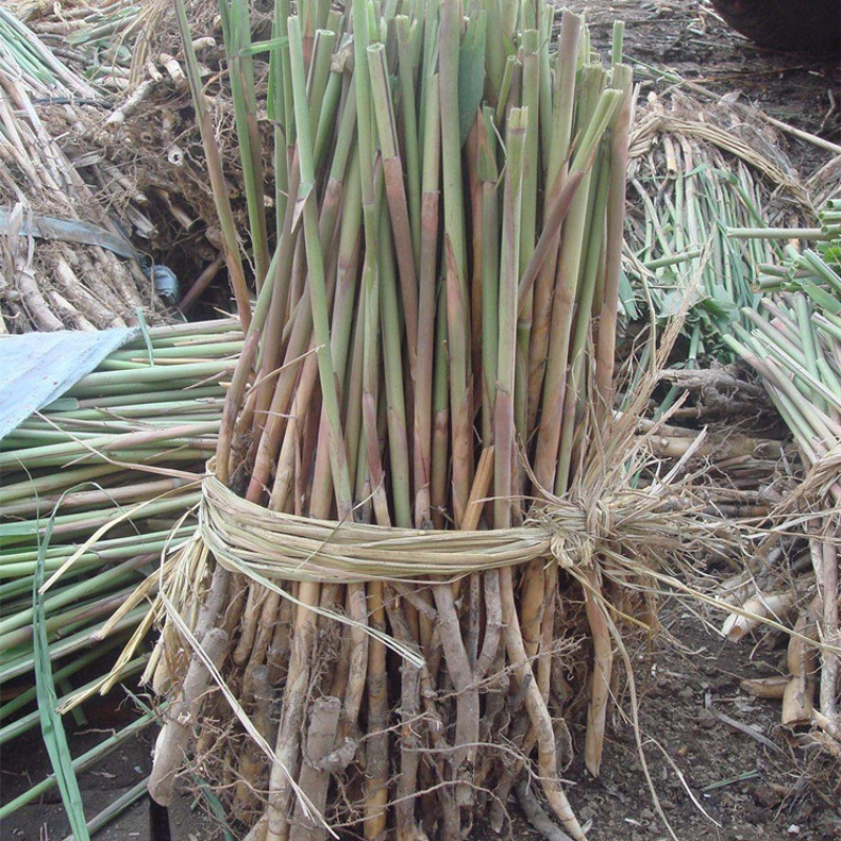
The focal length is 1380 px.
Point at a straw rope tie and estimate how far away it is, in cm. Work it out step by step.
Position in the image: (393, 549)
Opposite edges: (204, 539), (614, 539)
Size in the image = 614 − 204 = 410 px
Real size ≈ 27.0 cm
Depth = focal length × real size / size in the image = 1380 × 27.0 / 410 = 90.9 cm
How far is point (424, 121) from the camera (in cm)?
89.7
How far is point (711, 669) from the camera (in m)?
1.16
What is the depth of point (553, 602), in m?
0.94
